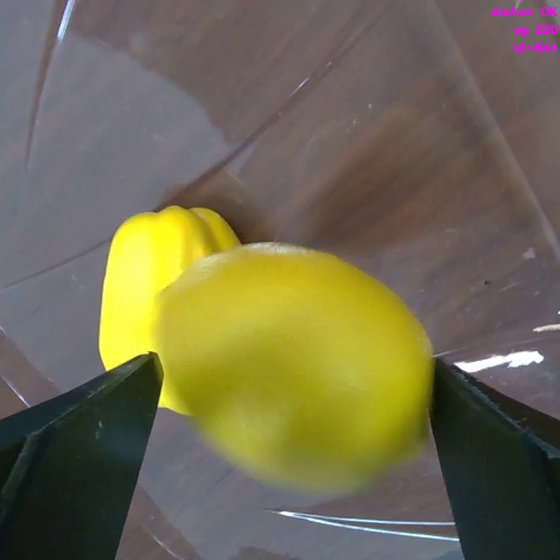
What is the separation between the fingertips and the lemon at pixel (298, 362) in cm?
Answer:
3.0 centimetres.
